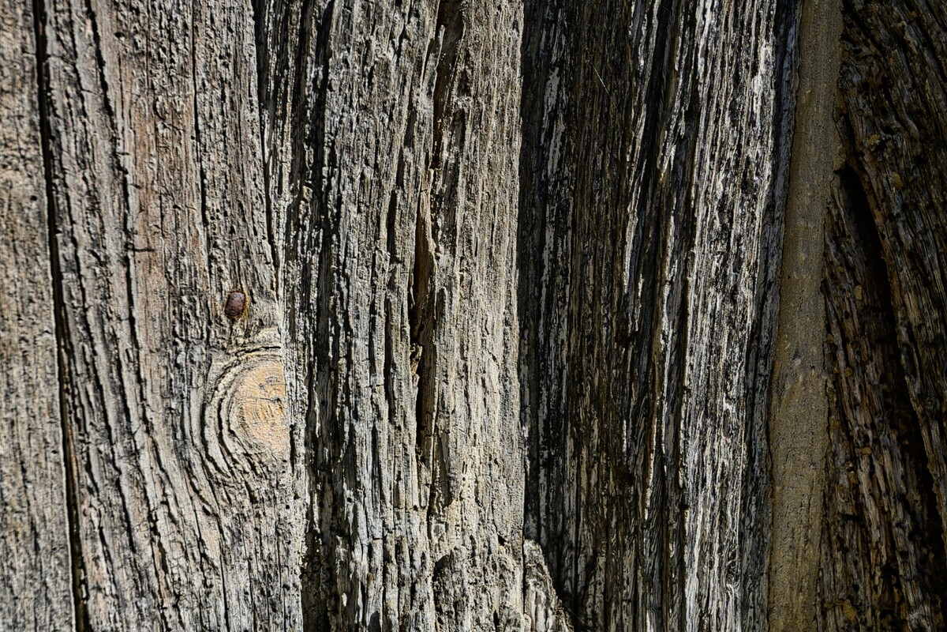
Of the surface at [821, 242] and the wood knot near [260, 407], which one is farther from the camera? Reply in plain English. Of the two, the wood knot near [260, 407] and the surface at [821, 242], the farther is the surface at [821, 242].
So how far away from us is the surface at [84, 13] in this picture? Reply in plain English. The depth of the surface at [84, 13] is 35.4 centimetres.
Does the surface at [10, 302] or the surface at [559, 58] sit farther from the camera? Reply in plain English. Given the surface at [10, 302] and the surface at [559, 58], the farther one from the lens is the surface at [559, 58].
